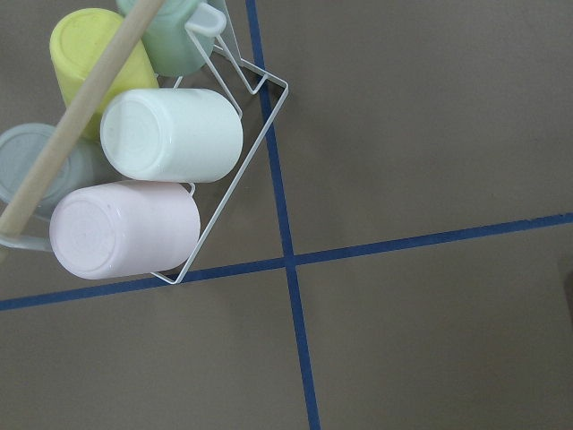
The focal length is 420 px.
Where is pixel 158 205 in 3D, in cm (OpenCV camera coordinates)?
(-8.8, -0.8, 28.3)

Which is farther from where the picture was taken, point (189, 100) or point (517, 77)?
point (517, 77)

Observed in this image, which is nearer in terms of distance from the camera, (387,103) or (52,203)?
(52,203)

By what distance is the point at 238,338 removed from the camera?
400 mm

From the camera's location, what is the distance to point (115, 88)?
27.6 centimetres

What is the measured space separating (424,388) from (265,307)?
16.6 cm

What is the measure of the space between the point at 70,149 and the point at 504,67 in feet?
1.32

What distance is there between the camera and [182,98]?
281 mm

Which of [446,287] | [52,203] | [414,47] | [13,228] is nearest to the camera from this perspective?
[13,228]

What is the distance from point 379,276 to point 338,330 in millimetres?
64

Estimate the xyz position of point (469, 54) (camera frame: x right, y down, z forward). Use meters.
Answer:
(0.185, -0.166, 0.422)

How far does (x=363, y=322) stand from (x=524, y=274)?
0.16 m

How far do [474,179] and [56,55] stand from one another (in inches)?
14.40

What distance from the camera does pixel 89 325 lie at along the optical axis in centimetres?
40.8

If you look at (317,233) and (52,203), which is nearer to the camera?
(52,203)

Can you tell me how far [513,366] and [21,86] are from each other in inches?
22.35

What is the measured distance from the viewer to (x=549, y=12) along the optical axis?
423 mm

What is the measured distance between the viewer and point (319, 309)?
40.0 cm

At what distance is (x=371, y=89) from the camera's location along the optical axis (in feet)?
1.39

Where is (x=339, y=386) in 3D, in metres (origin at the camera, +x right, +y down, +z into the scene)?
(0.050, 0.159, 0.391)

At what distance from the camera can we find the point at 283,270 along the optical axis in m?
0.41

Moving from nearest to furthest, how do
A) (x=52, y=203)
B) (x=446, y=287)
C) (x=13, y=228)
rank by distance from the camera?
(x=13, y=228) → (x=52, y=203) → (x=446, y=287)

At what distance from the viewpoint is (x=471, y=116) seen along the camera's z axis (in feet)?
1.36
